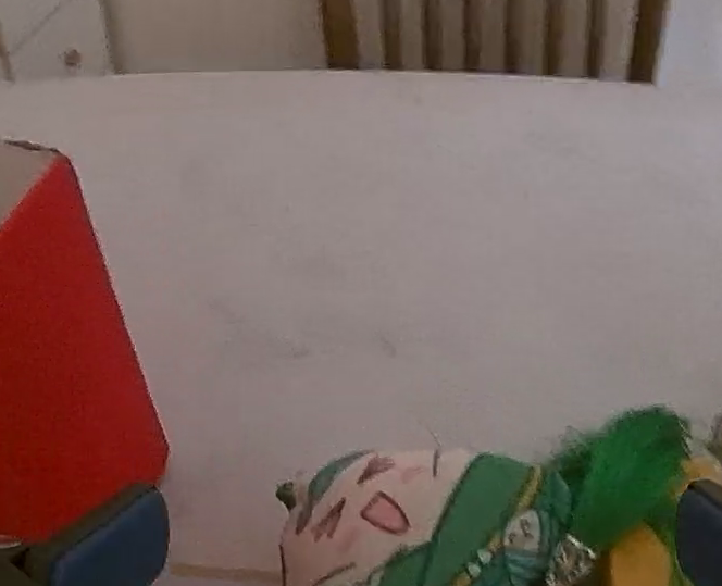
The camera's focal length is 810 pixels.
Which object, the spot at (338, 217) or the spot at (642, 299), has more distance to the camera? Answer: the spot at (338, 217)
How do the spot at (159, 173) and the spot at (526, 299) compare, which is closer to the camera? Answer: the spot at (526, 299)
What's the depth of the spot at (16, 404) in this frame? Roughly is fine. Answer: 16cm
